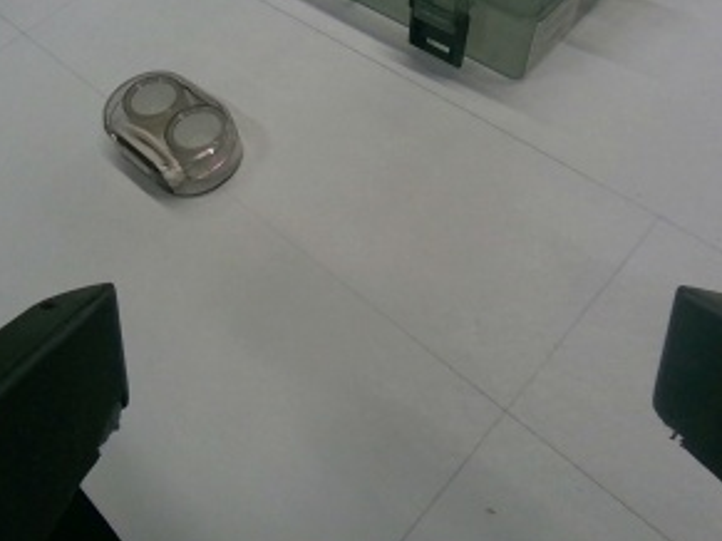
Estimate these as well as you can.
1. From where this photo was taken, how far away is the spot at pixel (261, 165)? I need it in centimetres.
It's roughly 22.5 centimetres from the lens.
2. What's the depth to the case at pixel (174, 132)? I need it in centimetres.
Maybe 21.4 centimetres.
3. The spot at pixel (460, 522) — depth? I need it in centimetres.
The spot at pixel (460, 522) sits about 15.8 centimetres away.
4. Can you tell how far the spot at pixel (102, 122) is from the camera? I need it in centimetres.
The depth is 22.2 centimetres.
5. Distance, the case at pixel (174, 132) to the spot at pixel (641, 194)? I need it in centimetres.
My estimate is 18.1 centimetres.
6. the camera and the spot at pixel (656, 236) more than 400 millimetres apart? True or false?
False.
